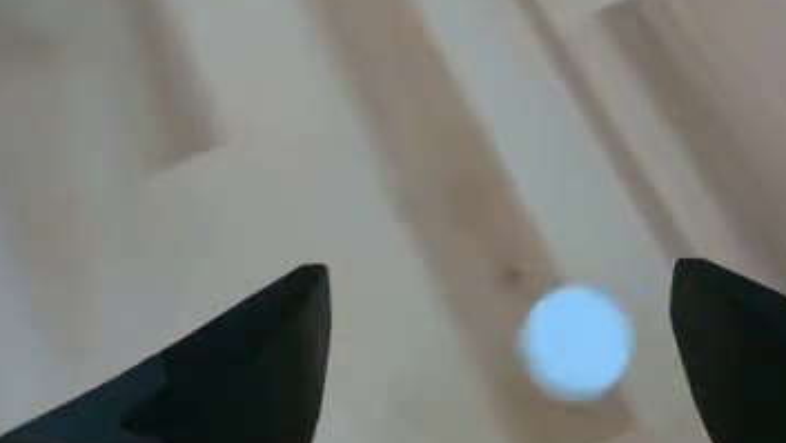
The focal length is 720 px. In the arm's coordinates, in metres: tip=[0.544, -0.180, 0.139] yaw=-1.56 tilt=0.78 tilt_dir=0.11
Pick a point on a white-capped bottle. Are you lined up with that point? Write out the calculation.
White-capped bottle: at (575, 341)
Going straight down, the gripper lands at: (503, 400)
Offset right in the image ≈ 0.019 m
Offset up in the image ≈ 0.007 m
Image right, in the arm's axes = (cos(yaw), sin(yaw)) = (cos(-1.56), sin(-1.56)) = (0.011, -1.000)
Image up, in the arm's axes = (-sin(yaw), cos(yaw)) = (1.000, 0.011)
Move = offset right × image right + offset up × image up = 0.019 × (0.011, -1.000) + 0.007 × (1.000, 0.011) = (0.007, -0.019) m
Goal = tip + move = (0.544, -0.180) + (0.007, -0.019) = (0.551, -0.199) m
Distance to move = √(0.007² + (-0.019)²) = 0.02025 m
Lined up (within 0.02 m)? 0.02025 ≥ 0.02, so no
